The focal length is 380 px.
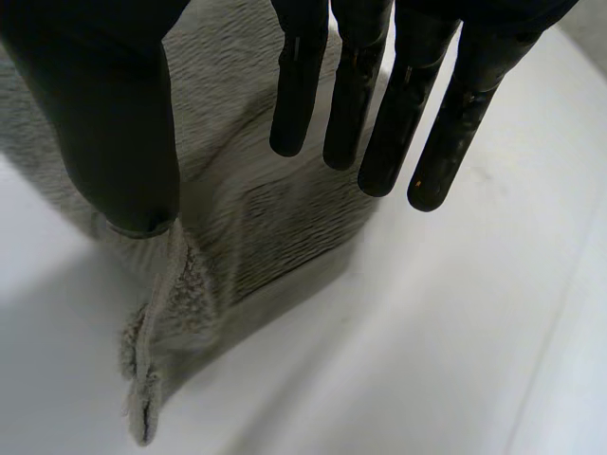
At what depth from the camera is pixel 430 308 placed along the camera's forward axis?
23.0 centimetres

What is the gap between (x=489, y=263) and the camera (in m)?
0.268

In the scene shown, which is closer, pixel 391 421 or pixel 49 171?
pixel 49 171

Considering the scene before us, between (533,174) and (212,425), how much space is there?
13.16 inches

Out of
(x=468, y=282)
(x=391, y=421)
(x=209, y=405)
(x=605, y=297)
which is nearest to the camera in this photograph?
(x=209, y=405)

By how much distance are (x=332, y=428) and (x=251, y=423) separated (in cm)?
4.1

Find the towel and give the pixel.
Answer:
(257, 218)

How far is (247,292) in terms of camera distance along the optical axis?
18.5 centimetres

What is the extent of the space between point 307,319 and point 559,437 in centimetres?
18.4

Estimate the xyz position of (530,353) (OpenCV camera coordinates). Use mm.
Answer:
(156, 87, 251)

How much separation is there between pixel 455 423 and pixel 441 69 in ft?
0.943

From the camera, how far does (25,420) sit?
0.132 meters

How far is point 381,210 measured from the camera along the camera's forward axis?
24.4 cm

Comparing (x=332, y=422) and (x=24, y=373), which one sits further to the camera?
(x=332, y=422)

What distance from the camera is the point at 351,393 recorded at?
18.8 centimetres

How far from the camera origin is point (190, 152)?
0.620 ft

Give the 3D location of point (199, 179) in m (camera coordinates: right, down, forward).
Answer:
(-0.051, -0.023, 0.189)

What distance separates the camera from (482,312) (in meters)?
0.247
